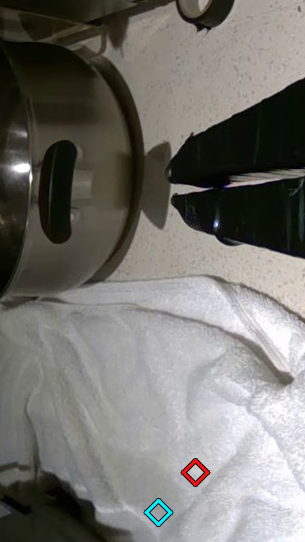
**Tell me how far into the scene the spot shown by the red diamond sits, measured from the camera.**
around 47.9 cm

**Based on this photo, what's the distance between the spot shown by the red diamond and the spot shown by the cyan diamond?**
around 7.1 cm

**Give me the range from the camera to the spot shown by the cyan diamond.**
around 52.1 cm

